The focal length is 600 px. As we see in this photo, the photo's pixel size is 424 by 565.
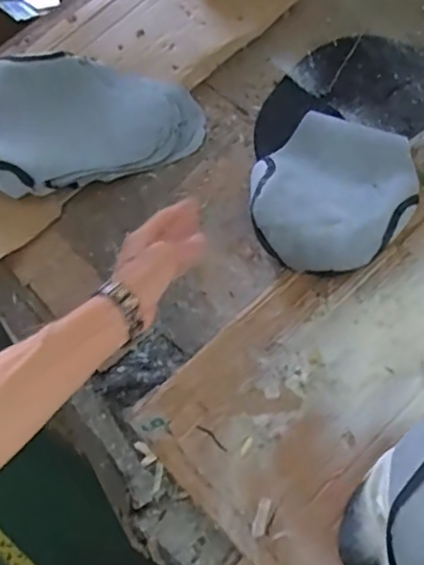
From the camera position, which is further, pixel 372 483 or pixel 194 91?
pixel 194 91

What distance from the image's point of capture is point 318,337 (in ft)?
2.310

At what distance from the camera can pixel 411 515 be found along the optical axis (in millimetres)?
462

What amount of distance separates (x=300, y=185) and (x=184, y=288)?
7.64 inches

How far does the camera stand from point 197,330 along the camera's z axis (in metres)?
0.745

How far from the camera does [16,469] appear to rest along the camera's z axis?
1.447 meters

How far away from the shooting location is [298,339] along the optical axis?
706mm

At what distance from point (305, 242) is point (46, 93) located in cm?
43.1

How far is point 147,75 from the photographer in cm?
87.0

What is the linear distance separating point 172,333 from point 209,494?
19.0 centimetres

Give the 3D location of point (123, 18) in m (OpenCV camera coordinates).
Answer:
(-0.138, -0.414, 0.940)

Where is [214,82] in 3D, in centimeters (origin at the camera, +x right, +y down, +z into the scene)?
(0.3, -29.1, 86.9)

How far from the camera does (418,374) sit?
0.672 metres

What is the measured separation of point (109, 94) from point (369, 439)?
0.567 meters

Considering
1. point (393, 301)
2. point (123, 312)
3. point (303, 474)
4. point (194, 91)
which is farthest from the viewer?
point (194, 91)

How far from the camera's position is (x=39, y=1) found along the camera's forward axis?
1.224 m

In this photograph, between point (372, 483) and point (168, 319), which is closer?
point (372, 483)

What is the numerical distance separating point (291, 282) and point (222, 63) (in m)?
0.362

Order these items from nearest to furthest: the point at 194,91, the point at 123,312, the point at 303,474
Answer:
the point at 123,312
the point at 303,474
the point at 194,91

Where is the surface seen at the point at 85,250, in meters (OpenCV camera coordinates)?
(-0.164, -0.042, 0.799)

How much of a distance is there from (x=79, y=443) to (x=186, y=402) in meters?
0.835

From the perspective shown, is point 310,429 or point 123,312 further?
point 310,429

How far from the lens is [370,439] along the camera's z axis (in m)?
0.652
